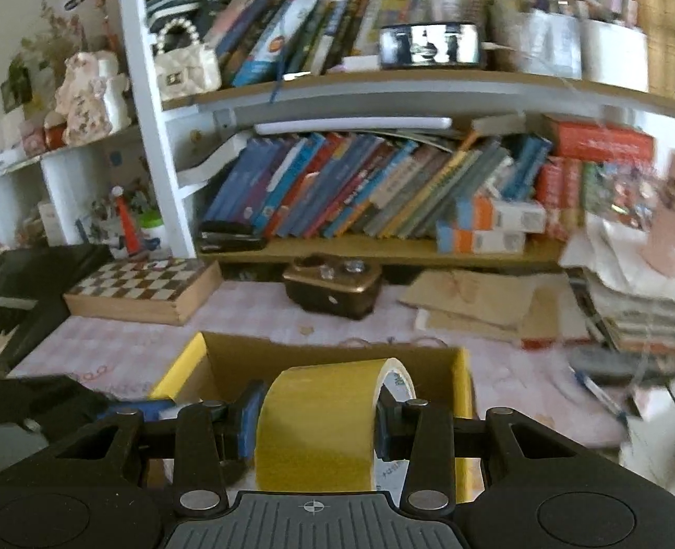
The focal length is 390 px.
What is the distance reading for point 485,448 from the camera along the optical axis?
81 mm

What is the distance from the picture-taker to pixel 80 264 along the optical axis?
0.699 m

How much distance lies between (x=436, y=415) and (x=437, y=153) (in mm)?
589

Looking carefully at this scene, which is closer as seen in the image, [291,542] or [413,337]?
[291,542]

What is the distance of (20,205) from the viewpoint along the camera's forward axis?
3.210ft

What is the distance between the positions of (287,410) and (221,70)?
0.646 metres

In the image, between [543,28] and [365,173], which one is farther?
[365,173]

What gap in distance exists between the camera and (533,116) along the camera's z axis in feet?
2.069

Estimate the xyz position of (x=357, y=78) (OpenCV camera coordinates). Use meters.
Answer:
(0.032, -0.287, 0.518)

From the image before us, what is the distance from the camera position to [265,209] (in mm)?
711

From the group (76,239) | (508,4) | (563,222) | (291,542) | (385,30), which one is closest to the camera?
(291,542)

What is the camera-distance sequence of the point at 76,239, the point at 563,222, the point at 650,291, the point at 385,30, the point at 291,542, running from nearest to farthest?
the point at 291,542
the point at 650,291
the point at 385,30
the point at 563,222
the point at 76,239

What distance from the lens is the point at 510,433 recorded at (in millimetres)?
75

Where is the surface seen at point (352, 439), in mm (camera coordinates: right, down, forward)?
(4, 44, 99)

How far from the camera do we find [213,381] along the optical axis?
36.6cm

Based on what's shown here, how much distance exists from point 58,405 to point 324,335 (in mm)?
388

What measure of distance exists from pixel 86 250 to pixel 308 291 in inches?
22.06

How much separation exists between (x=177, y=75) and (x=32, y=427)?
58.9 centimetres

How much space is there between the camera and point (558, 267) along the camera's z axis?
575 millimetres

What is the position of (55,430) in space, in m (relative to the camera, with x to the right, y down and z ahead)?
(-0.136, 0.074, 0.140)

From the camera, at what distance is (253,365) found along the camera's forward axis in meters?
0.345

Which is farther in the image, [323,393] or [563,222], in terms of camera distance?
[563,222]

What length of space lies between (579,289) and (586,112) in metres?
0.416
